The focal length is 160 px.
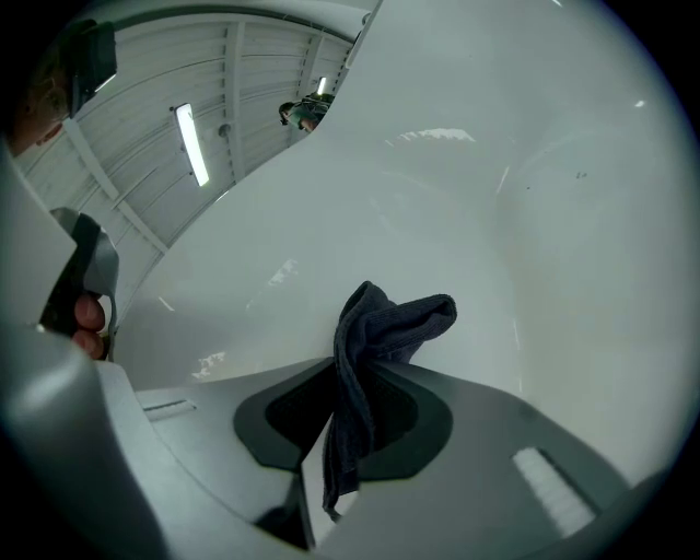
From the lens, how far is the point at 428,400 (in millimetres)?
57

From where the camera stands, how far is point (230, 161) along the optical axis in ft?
8.052

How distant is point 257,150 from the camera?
9.723 feet

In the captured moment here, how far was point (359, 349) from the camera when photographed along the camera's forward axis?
0.315 feet

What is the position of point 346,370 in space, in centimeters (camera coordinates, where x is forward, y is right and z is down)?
(8.6, -0.1, 5.3)

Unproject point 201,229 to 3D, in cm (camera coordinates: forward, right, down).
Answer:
(15.5, -17.3, -5.6)

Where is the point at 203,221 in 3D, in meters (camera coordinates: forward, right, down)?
(0.160, -0.176, -0.068)

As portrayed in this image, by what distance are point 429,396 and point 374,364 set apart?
0.035 metres

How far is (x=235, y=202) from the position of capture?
7.33 inches

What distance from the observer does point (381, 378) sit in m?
0.076

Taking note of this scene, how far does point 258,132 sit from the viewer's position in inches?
102.51

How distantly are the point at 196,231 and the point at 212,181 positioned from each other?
3689 millimetres

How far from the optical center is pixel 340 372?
87mm

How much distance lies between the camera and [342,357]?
0.089 m
